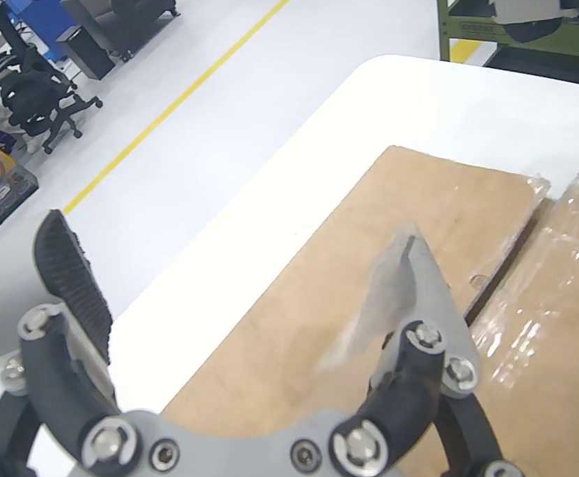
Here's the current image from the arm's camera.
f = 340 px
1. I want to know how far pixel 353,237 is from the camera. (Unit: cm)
26.6
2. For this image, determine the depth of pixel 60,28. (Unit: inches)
139.2
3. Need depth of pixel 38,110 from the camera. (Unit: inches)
93.8
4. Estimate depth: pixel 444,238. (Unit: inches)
9.4
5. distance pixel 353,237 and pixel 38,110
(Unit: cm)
316.6
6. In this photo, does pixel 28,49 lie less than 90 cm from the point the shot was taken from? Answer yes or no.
No.
